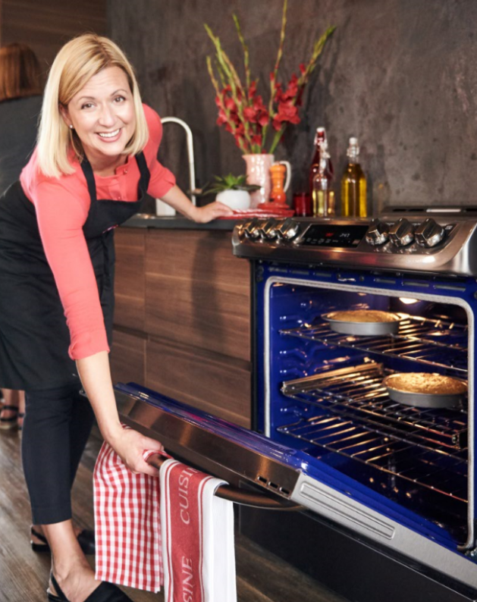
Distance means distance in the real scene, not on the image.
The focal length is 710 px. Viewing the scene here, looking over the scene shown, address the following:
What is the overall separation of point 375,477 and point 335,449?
142mm

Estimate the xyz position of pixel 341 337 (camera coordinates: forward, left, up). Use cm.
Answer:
(218, -31, -11)

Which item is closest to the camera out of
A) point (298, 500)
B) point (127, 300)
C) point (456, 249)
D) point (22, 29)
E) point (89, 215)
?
point (298, 500)

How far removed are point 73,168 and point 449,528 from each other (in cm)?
124

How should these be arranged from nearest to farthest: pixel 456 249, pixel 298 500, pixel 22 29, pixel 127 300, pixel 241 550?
pixel 298 500 < pixel 456 249 < pixel 241 550 < pixel 127 300 < pixel 22 29

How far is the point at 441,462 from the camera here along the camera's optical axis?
2.01m

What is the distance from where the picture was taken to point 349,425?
219cm

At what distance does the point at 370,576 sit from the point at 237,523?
670mm

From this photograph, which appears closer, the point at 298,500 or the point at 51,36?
the point at 298,500

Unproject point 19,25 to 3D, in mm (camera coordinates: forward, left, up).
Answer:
(3871, 1189, 1496)

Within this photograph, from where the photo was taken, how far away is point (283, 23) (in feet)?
9.11

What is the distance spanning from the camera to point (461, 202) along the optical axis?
223 cm

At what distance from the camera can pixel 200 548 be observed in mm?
1287

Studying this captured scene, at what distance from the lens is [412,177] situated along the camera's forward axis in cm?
239

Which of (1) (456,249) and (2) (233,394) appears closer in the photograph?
(1) (456,249)

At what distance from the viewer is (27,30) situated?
3.90 m

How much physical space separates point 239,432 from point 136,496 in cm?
38

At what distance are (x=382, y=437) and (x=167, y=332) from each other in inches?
38.4

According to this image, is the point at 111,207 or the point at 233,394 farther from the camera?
the point at 233,394

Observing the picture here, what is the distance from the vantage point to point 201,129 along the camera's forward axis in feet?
11.2

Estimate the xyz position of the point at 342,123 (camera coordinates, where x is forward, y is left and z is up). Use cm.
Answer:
(262, -38, 65)

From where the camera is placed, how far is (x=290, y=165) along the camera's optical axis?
276 centimetres

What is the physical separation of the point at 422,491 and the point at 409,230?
2.55 ft
